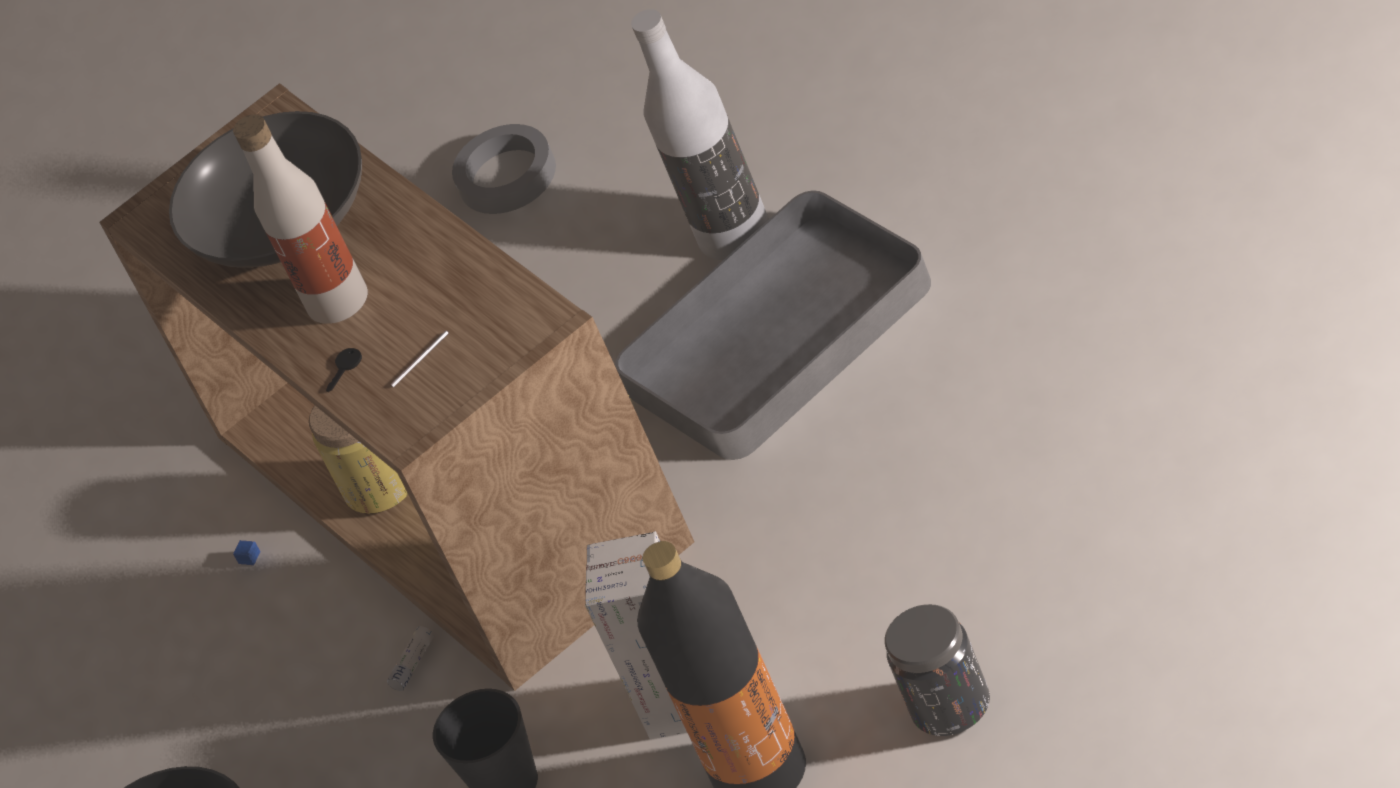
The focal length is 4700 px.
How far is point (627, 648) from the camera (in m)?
4.216
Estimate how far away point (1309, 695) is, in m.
4.125
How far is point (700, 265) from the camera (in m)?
4.708
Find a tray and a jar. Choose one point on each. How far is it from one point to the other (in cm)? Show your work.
Tray: at (773, 324), depth ≈ 461.9 cm
Jar: at (936, 670), depth ≈ 414.7 cm
Offset in the image plane ≈ 34.1 cm
Depth offset = 461.9 − 414.7 = 47.2 cm
Total distance = √(offset in the image plane² + depth offset²) = √(34.1² + 47.2²) = 58.2 cm
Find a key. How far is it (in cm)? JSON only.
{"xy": [345, 364], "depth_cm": 428.2}
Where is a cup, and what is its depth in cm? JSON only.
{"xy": [486, 741], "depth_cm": 432.8}
